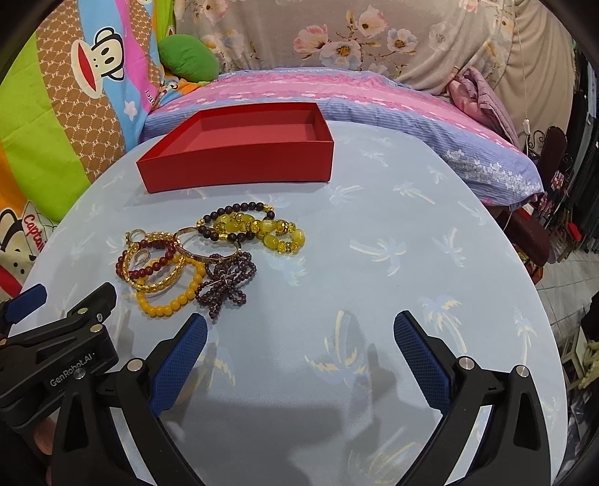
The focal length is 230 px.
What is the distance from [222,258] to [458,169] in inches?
23.48

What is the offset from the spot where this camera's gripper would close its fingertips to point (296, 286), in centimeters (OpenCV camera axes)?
(-0.4, -1.1, 4.0)

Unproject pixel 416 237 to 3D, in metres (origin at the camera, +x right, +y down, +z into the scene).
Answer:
(0.111, -0.014, 0.203)

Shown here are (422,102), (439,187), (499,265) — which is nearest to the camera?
(499,265)

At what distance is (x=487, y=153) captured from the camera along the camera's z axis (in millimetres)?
438

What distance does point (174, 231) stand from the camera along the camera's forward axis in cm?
20.7

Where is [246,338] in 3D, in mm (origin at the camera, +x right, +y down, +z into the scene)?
(-36, 57, 141)

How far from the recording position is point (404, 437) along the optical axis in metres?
0.094

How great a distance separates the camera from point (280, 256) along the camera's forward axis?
7.41 inches

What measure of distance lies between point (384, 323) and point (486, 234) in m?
0.189

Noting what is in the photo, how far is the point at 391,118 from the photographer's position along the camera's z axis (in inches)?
17.81

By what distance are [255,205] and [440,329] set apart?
7.80 inches

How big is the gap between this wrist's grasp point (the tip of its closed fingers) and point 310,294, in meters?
0.036

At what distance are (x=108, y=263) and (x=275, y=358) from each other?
19.4 centimetres

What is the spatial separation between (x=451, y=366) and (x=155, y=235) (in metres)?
0.231

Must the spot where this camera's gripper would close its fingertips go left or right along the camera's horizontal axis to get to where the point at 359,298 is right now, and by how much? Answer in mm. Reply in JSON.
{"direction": "right", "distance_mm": 42}

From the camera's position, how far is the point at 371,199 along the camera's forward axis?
0.242 m

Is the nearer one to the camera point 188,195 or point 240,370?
point 240,370

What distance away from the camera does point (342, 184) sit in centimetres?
26.0

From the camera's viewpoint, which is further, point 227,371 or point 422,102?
point 422,102

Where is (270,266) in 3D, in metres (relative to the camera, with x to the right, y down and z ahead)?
(-0.023, 0.012, 0.182)

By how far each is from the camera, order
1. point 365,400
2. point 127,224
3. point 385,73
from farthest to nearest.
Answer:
1. point 385,73
2. point 127,224
3. point 365,400

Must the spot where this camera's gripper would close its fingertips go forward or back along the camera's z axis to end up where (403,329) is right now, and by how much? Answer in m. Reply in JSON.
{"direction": "back", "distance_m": 0.027}

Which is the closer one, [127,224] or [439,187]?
[127,224]

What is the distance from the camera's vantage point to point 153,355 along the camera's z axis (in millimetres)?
71

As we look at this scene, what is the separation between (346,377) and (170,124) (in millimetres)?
640

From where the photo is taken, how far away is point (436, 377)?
6.5 cm
